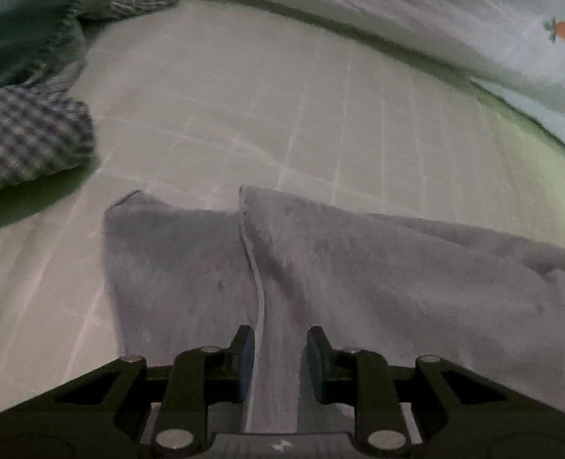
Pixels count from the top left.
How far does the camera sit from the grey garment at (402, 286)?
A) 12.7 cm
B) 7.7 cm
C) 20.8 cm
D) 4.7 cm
C)
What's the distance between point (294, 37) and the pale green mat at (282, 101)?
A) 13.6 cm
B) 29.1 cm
A)
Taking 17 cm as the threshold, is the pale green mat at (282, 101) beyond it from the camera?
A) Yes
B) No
A)
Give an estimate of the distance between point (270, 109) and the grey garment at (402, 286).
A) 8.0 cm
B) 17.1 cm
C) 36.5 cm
B)
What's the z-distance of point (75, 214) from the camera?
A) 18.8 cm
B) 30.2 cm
A)
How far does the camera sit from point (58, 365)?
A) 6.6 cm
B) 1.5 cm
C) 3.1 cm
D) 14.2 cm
D)
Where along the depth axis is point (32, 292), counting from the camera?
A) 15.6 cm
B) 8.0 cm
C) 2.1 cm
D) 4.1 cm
A)
